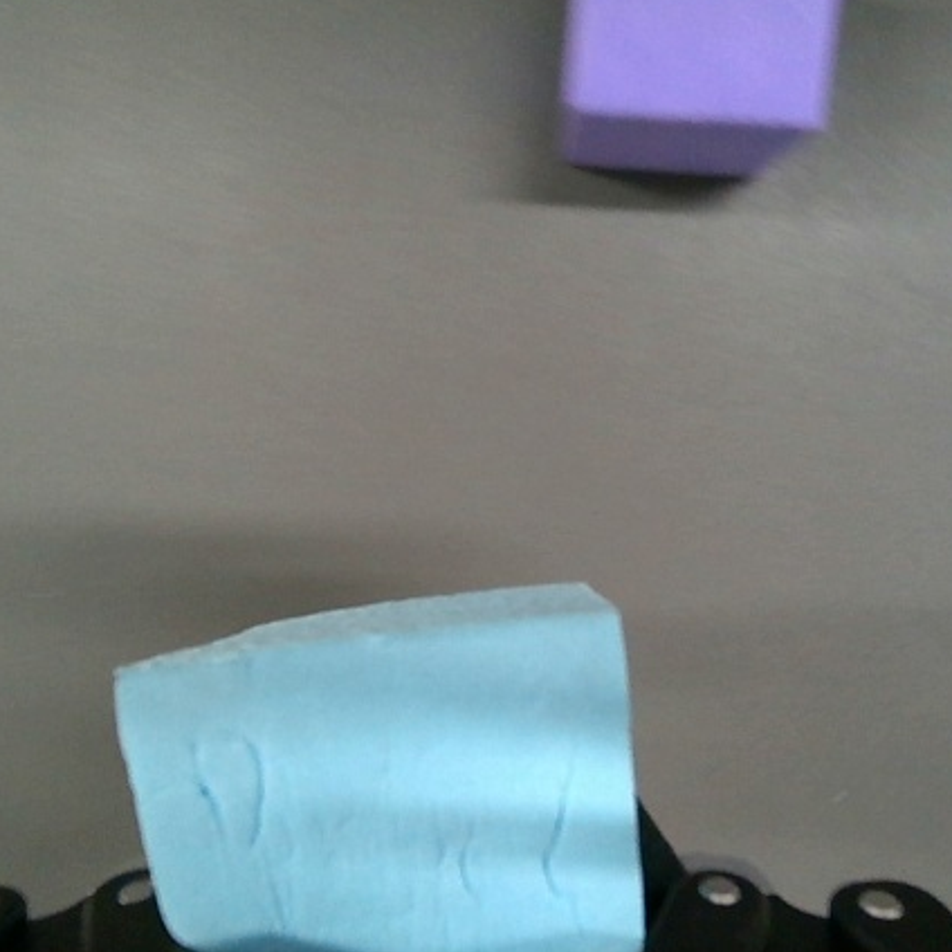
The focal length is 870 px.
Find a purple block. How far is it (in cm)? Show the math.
Pixel: (697, 68)
Edges: (564, 71), (831, 71)
Size in pixels = 831 - 564 = 267 px
True size ~ 6.7 cm
Distance from the camera = focal length * true size / size in pixels = 870 * 6.7 / 267 = 21.8 cm
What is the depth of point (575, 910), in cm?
10.6
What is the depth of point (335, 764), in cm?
10.8
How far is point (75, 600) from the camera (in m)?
0.303
